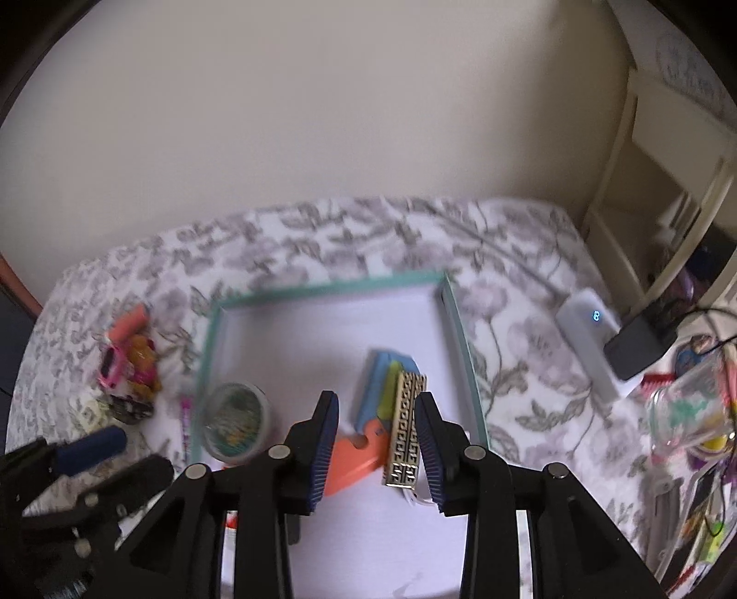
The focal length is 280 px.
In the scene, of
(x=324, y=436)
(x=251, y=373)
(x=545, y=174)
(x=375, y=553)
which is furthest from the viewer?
(x=545, y=174)

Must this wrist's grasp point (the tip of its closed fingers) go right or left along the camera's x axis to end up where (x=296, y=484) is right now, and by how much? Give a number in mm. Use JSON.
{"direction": "left", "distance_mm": 23}

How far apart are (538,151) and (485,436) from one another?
397 mm

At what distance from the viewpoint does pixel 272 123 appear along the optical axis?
29.7 centimetres

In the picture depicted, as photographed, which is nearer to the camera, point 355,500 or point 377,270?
point 355,500

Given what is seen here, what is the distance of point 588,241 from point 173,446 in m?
0.66

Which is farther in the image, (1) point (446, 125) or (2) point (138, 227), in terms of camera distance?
(2) point (138, 227)

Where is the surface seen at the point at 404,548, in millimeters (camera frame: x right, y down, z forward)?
(23, 165, 162)

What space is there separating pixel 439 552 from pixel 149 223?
0.67m

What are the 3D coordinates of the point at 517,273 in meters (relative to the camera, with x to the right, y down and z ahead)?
(0.163, -0.058, 0.289)

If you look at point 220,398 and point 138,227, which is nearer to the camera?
point 220,398

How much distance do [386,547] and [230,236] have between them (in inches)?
16.51

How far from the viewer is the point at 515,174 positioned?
0.35m

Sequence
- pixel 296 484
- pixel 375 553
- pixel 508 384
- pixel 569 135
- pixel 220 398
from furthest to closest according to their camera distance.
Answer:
1. pixel 569 135
2. pixel 508 384
3. pixel 220 398
4. pixel 375 553
5. pixel 296 484

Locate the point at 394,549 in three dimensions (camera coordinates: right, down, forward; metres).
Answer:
(0.016, 0.166, 0.162)

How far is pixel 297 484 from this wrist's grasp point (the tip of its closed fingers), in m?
0.07

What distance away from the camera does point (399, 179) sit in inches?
14.81

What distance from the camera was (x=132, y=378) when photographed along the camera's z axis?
0.749ft

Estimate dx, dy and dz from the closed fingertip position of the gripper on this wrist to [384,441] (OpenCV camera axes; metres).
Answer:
(0.006, 0.045, 0.058)

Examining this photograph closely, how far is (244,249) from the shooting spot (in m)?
0.34

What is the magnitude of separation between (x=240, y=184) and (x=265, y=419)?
36.6cm

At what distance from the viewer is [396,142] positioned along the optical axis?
1.078ft

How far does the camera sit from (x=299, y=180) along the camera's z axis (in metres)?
0.38

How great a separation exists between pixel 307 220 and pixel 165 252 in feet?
0.86

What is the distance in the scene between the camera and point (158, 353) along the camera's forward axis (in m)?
0.27

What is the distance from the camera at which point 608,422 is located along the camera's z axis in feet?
0.63

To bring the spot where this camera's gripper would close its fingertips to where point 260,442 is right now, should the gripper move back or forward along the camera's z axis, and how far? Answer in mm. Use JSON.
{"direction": "forward", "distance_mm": 52}
